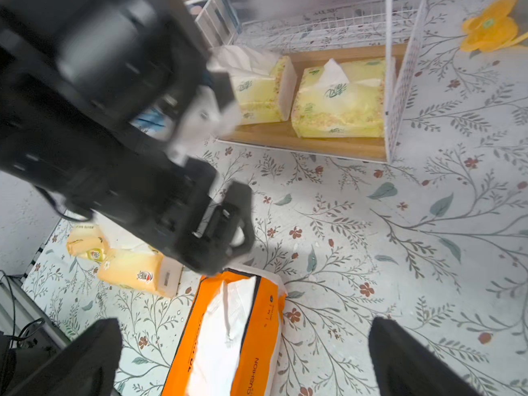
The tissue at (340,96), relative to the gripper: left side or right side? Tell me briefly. The tissue at (340,96) is positioned to the gripper's right.
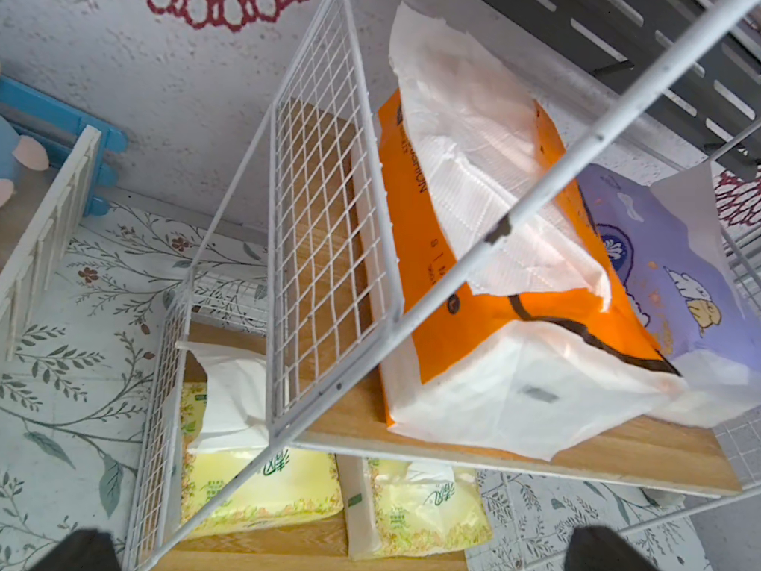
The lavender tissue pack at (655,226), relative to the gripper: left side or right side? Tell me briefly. The lavender tissue pack at (655,226) is positioned to the gripper's right.
